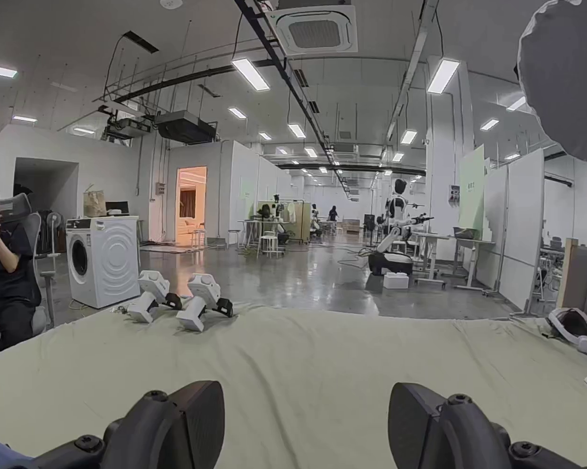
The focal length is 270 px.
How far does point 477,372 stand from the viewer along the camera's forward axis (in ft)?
1.684

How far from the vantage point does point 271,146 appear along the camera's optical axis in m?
7.880

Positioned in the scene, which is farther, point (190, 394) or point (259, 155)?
point (259, 155)

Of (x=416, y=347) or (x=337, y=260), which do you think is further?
(x=337, y=260)

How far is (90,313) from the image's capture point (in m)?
1.909

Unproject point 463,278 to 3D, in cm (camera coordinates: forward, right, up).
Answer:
(386.2, 284.7, -66.4)

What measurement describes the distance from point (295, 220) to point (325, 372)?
21.733ft

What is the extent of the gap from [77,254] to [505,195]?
5.008m

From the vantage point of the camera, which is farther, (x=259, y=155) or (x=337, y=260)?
(x=259, y=155)

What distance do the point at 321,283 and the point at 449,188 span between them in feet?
12.934

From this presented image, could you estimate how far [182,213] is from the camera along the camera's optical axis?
24.314ft

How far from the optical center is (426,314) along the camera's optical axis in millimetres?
2396

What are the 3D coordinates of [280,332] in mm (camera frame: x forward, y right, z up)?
(810, -44, -309)

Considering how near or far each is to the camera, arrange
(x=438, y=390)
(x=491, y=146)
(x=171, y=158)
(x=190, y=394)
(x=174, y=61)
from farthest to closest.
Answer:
(x=171, y=158) → (x=491, y=146) → (x=174, y=61) → (x=438, y=390) → (x=190, y=394)

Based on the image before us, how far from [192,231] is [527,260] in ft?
23.618

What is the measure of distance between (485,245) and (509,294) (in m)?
1.199

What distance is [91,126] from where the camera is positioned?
18.533 feet

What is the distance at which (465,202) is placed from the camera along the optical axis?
380.8 cm

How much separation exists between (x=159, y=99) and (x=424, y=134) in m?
7.199

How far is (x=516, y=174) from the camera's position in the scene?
2.498 meters

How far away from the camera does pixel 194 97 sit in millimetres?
6540

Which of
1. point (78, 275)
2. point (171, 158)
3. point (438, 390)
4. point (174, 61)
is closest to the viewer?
point (438, 390)

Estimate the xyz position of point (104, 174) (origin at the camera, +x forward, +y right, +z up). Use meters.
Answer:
(5.871, -4.938, 1.720)
